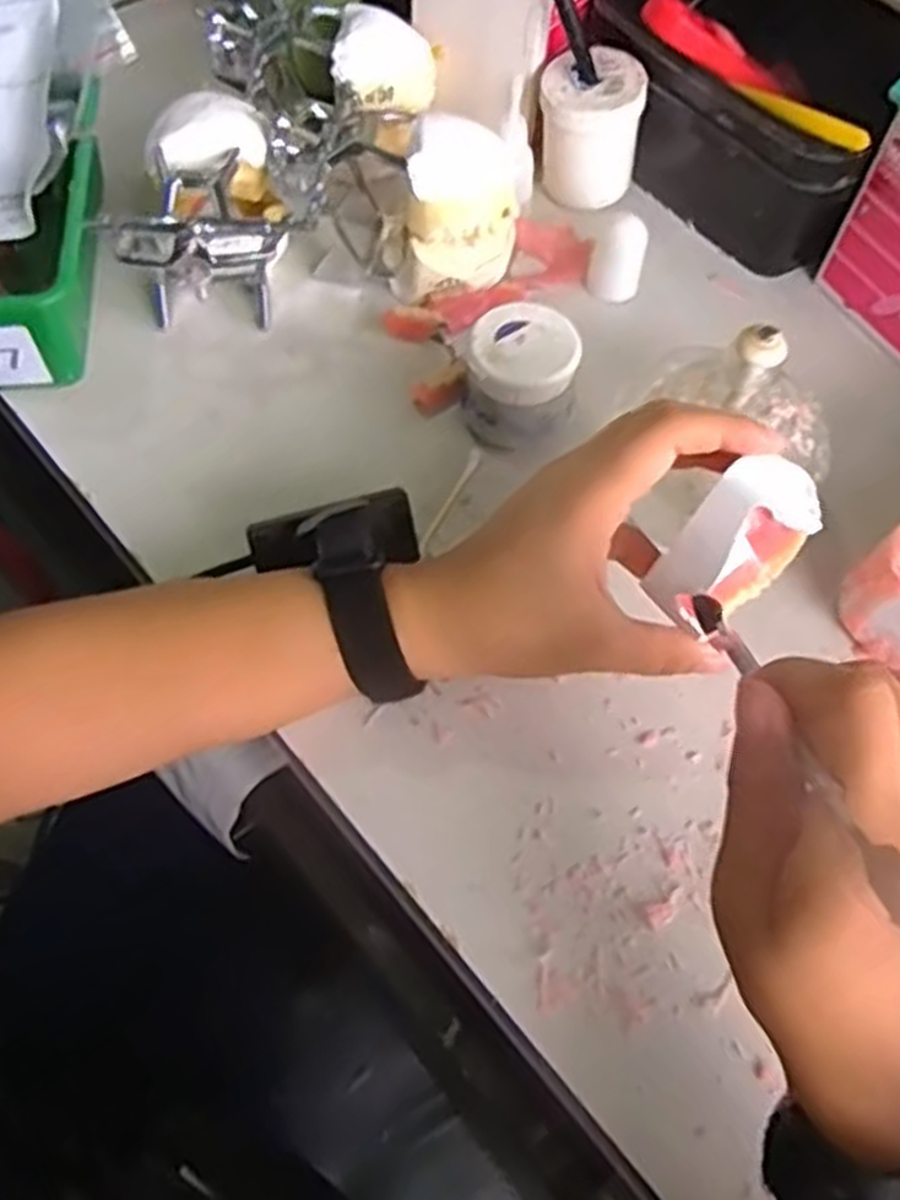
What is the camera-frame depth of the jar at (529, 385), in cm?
45.9
